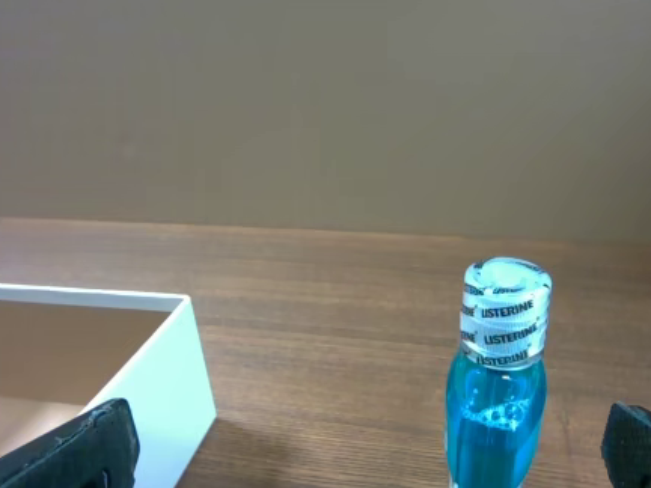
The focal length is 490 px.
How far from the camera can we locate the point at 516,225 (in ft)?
1.90

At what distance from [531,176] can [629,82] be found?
0.459ft

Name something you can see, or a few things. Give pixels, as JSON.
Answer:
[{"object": "clear blue mouthwash bottle", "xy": [496, 398]}]

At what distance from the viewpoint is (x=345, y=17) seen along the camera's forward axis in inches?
20.80

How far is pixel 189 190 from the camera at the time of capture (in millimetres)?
679

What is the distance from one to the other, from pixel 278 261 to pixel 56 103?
1.194 feet

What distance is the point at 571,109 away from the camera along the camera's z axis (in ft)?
1.66

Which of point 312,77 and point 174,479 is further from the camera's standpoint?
point 312,77

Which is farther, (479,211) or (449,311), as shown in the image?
(479,211)

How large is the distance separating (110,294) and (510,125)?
43.2 centimetres

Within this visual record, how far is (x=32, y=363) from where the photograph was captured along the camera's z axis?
37.4 cm

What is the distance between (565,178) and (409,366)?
312mm

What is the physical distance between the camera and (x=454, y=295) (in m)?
0.48

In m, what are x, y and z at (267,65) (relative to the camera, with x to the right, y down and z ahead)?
(-0.065, -0.206, 0.575)

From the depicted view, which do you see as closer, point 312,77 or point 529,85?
point 529,85

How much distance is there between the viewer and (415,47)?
1.714 feet

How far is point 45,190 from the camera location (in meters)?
0.74

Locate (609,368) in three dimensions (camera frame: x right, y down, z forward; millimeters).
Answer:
(227, 100, 366)
